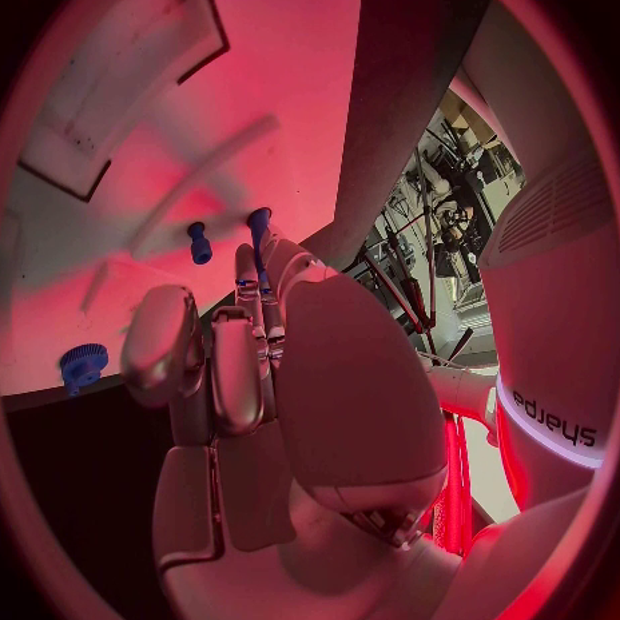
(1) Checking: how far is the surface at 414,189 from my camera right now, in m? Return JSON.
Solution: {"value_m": 2.132}
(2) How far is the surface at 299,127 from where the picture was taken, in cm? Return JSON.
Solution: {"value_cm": 8.7}
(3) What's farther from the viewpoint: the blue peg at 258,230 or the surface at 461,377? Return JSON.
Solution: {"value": "surface at 461,377"}
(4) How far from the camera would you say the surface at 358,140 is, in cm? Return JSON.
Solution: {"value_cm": 12.7}
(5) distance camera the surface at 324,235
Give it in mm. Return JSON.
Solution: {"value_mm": 276}
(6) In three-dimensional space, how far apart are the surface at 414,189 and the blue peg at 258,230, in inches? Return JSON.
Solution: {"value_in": 113.4}
